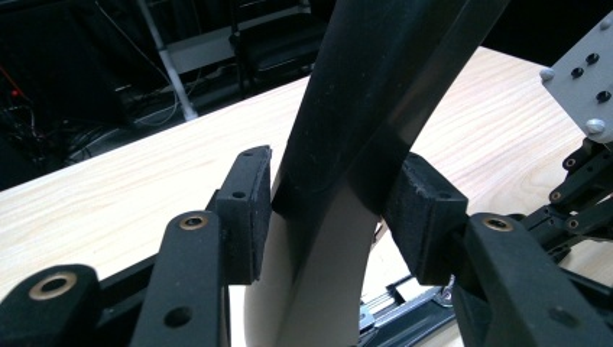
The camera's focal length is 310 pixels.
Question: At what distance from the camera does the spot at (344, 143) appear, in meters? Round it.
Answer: about 0.08 meters

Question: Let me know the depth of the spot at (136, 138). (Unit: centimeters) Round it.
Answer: about 164 centimeters

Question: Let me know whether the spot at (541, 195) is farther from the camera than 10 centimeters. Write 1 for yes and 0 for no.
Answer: 1

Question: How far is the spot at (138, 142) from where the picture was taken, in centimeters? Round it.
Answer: about 43 centimeters

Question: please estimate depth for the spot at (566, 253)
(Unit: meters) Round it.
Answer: about 0.22 meters

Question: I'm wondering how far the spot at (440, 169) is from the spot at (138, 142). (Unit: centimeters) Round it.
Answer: about 39 centimeters

